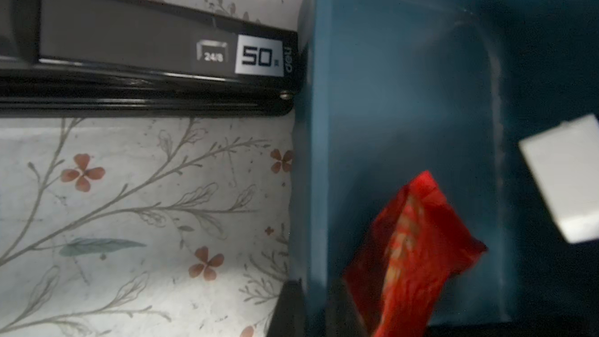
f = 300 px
[request] Where does the red tea bag seen at (419, 246) sit, left or right, with respect to the gripper?
[A] right
[B] left
[reply] [A]
[request] How much more forward travel do the fingers need to be level with the red tea bag seen at (419, 246)?
[A] 0.06 meters
[B] 0.03 meters
[reply] [B]
